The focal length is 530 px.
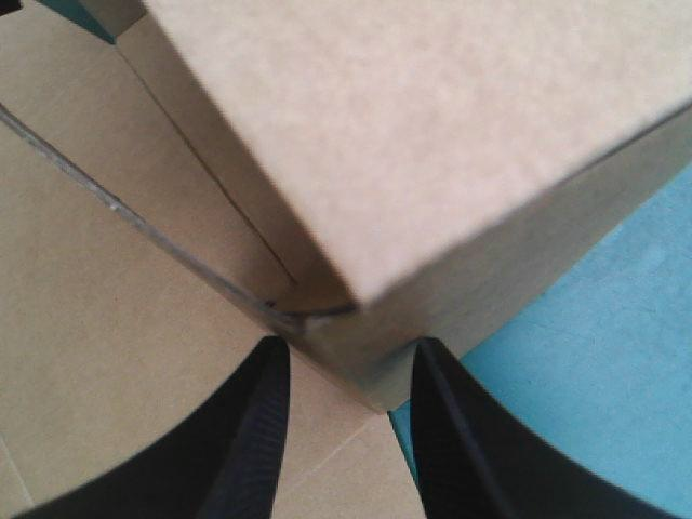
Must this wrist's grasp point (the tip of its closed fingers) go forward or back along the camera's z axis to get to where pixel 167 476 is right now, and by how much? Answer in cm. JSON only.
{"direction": "back", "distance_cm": 5.5}

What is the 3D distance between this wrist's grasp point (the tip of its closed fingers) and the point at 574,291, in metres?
0.16

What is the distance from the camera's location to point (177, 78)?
0.32 meters

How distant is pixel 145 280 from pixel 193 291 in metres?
0.03

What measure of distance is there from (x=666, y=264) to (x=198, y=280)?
8.97 inches

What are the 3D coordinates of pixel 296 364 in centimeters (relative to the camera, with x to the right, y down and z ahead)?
(-2.4, 6.5, 26.6)

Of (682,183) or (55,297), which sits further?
(55,297)

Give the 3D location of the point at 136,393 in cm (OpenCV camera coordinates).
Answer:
(-11.0, 8.4, 28.4)

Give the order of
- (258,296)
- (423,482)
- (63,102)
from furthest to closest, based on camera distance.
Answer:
(63,102)
(258,296)
(423,482)

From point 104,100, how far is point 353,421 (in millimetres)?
239

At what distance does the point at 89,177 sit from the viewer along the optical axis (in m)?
0.31

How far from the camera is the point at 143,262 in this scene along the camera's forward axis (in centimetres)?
29.9

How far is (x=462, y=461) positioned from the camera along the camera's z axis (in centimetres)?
7.8

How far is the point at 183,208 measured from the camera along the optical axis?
0.30 meters

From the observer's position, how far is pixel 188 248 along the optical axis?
0.969 ft

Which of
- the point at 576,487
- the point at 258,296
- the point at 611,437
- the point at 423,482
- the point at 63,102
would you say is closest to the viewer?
the point at 576,487

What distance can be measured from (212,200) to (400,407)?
14.9 cm

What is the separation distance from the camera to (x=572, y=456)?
0.23 m

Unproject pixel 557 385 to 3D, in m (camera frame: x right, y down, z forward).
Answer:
(0.094, 0.067, 0.238)

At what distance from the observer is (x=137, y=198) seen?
1.014 feet

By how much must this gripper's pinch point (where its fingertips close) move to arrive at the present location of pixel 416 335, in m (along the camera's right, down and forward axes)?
(0.016, -0.008, 0.003)

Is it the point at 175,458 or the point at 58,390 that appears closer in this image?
the point at 175,458

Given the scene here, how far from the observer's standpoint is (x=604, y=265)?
0.24m

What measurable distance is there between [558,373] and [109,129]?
280 millimetres

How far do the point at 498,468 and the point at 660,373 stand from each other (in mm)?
198

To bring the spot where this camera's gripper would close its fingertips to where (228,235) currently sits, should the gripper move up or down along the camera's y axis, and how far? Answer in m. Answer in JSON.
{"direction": "up", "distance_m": 0.032}

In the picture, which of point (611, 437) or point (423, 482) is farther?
point (611, 437)
